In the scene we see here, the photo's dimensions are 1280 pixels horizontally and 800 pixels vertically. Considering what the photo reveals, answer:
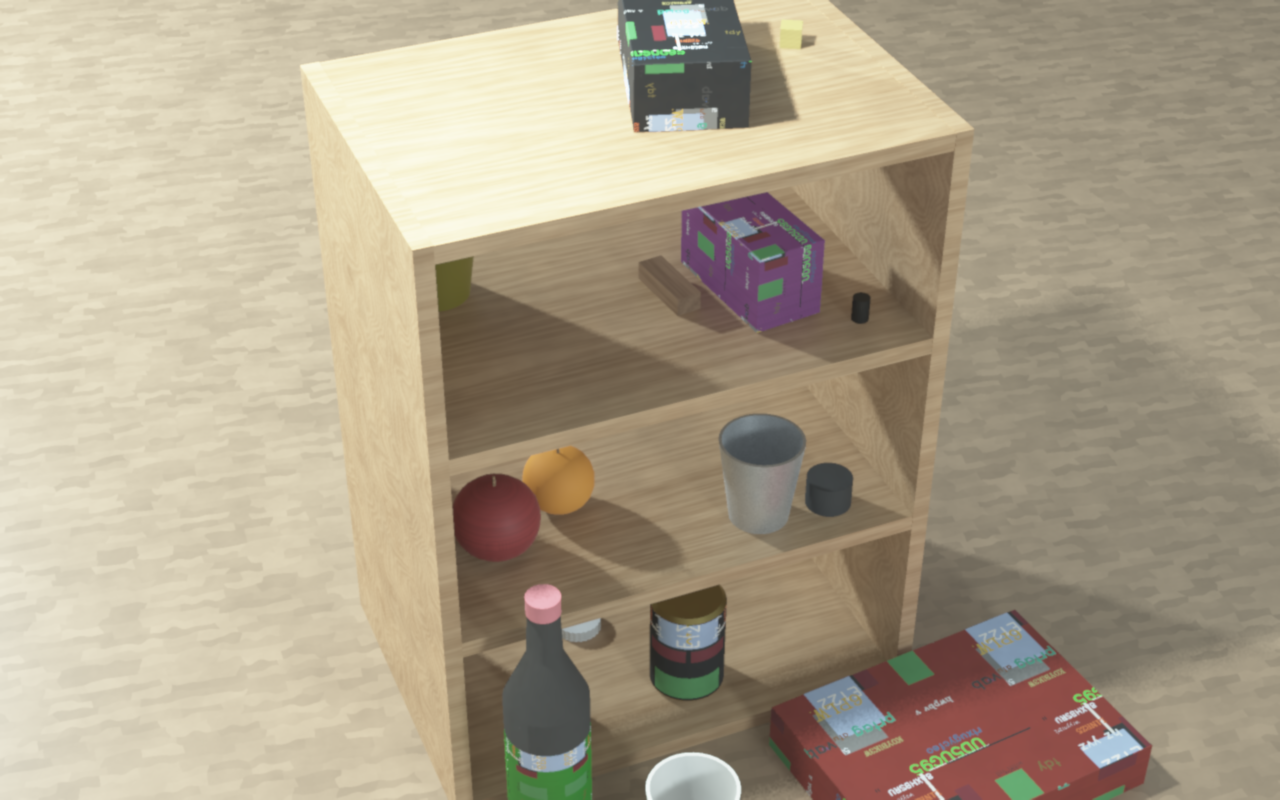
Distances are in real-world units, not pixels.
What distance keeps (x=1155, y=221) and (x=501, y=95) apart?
1.319 metres

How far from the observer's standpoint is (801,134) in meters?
1.577

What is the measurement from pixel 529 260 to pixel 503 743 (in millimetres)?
464

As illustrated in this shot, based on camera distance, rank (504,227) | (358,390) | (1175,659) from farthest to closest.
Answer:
1. (1175,659)
2. (358,390)
3. (504,227)

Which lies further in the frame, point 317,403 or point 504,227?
point 317,403

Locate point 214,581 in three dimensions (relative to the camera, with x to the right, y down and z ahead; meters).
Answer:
(-0.453, 0.193, 2.073)

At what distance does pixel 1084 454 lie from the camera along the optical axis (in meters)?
2.251

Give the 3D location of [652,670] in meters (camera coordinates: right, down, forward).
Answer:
(0.012, 0.265, 1.912)

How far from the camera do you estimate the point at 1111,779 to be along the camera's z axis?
1.814 meters

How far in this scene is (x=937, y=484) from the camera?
7.240 ft

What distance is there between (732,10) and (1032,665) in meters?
0.716

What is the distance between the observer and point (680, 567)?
1765 mm

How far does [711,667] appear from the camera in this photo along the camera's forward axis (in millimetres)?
1889

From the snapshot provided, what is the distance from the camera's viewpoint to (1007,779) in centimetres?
178.2

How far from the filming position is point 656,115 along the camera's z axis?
157.0 cm

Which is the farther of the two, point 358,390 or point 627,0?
point 358,390

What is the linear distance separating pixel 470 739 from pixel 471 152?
2.011 ft
